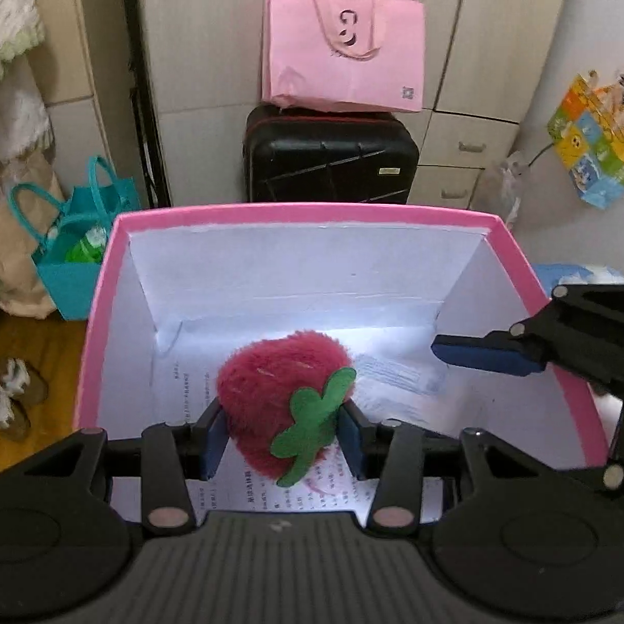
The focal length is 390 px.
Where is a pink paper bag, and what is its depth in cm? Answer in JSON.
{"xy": [340, 56], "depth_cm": 60.8}
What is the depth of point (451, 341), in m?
0.171
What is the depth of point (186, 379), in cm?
23.9
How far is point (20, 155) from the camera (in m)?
0.739
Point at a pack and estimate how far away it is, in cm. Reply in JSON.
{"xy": [397, 377], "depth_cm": 24.2}
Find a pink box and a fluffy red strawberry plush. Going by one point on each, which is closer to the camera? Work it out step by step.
Pink box: at (304, 209), depth ~ 18.1 cm
Fluffy red strawberry plush: at (273, 390), depth ~ 14.2 cm
Comparison: 14.2 < 18.1
Closer: fluffy red strawberry plush
